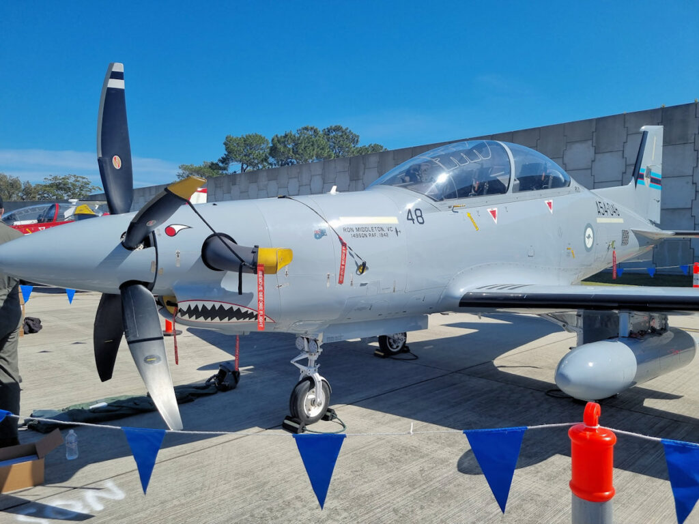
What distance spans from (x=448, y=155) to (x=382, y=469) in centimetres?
355

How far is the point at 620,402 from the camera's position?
5605mm

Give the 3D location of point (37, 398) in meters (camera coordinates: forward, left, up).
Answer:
(5.66, 3.66, -1.60)

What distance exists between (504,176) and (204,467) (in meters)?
4.51

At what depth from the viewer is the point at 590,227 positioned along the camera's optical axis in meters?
7.14

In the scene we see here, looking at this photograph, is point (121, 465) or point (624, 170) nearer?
point (121, 465)

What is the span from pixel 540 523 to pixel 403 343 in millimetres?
4832

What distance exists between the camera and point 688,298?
177 inches

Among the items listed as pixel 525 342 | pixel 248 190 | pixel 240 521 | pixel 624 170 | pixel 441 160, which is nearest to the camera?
pixel 240 521

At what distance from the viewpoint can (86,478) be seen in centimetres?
375

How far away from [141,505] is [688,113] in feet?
61.7

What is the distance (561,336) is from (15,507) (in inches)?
351

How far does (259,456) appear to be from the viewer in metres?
4.11

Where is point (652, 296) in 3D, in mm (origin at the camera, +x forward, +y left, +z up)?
(4645, -2922, -332)

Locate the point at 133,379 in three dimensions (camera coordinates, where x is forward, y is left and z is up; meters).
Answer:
(6.52, 2.92, -1.58)

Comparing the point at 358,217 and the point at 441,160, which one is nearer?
the point at 358,217

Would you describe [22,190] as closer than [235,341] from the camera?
No

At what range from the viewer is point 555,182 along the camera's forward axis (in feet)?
21.7

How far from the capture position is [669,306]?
177 inches

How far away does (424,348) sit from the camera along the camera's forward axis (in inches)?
331

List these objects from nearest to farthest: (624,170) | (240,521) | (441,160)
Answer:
1. (240,521)
2. (441,160)
3. (624,170)

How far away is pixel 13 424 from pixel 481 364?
230 inches

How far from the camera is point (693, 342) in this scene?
18.8ft
